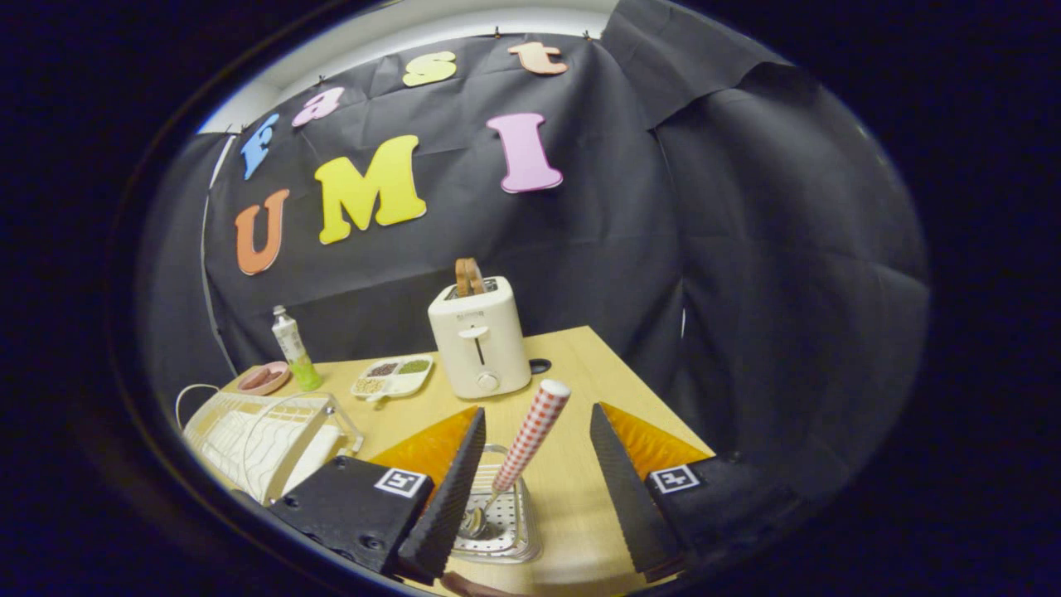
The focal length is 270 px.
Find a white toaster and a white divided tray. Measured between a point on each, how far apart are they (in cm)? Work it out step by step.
White toaster: at (477, 330), depth ≈ 32.7 cm
White divided tray: at (399, 384), depth ≈ 40.2 cm
Offset across the image ≈ 20.5 cm
Depth offset = 40.2 - 32.7 = 7.5 cm
Distance = sqrt(offset across the image^2 + depth offset^2) = sqrt(20.5^2 + 7.5^2) = 21.8 cm
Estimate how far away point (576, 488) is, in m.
0.18
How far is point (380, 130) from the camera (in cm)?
50.4
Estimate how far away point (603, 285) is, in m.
0.70
